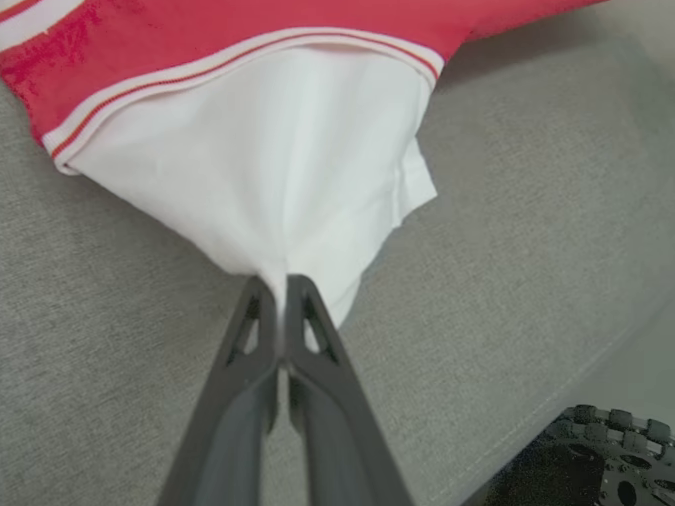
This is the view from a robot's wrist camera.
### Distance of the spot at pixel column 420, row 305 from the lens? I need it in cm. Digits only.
23.3

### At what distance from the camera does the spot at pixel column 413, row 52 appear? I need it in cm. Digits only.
18.7

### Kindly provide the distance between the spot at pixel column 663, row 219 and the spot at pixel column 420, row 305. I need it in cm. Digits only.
21.6

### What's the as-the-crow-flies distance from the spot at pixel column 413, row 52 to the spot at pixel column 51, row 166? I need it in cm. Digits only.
14.6

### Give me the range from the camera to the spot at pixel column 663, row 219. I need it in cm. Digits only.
34.4

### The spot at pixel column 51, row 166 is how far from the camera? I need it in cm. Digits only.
18.0

